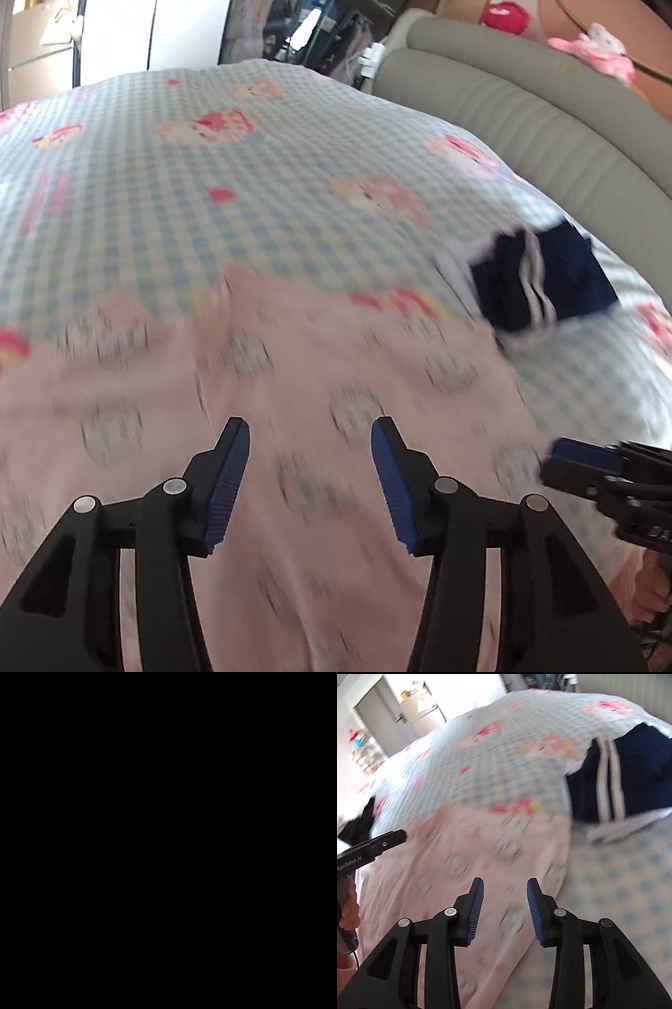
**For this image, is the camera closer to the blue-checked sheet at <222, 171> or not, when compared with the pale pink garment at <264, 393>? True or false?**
False

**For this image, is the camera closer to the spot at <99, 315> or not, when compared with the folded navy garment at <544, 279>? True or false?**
True

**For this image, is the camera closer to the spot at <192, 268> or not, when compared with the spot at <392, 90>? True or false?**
True

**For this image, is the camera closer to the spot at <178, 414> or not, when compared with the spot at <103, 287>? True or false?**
True

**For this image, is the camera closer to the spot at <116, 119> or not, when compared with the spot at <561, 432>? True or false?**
False

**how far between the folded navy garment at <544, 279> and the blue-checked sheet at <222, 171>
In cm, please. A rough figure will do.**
Just about 45 cm.

